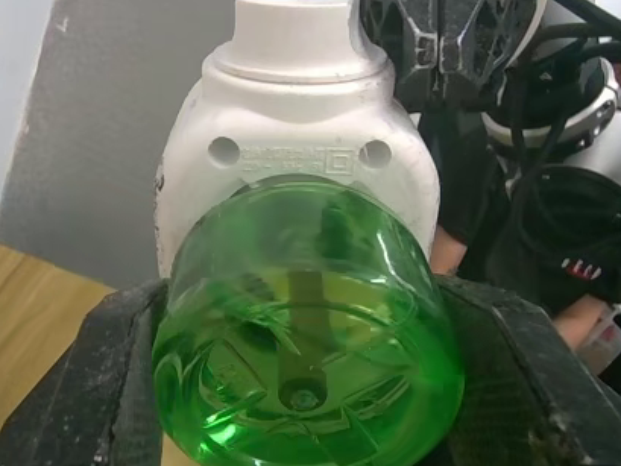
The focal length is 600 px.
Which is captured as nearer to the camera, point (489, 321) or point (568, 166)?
point (489, 321)

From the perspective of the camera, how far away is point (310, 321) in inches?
2.99

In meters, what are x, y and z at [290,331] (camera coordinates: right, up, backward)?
(-0.003, -0.013, -0.077)

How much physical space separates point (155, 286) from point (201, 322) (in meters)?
0.017

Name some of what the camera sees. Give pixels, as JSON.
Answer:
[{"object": "clear-green bottle", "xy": [293, 345]}]

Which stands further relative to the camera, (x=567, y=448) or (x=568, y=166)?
(x=568, y=166)

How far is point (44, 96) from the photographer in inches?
25.65

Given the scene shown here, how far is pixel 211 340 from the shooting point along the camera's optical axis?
0.253ft

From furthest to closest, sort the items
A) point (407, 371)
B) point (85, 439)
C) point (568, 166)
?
point (568, 166) > point (407, 371) > point (85, 439)

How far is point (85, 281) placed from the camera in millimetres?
514

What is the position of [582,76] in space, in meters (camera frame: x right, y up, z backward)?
(0.125, 0.072, -0.292)

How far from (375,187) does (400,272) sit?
0.085 feet

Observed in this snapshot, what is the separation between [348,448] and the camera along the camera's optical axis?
8.5cm

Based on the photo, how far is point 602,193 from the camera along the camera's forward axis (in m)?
0.298

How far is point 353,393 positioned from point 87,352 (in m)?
0.036

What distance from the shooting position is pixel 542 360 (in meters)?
0.070

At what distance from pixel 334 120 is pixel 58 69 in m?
0.635

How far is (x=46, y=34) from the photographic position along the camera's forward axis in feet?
2.060
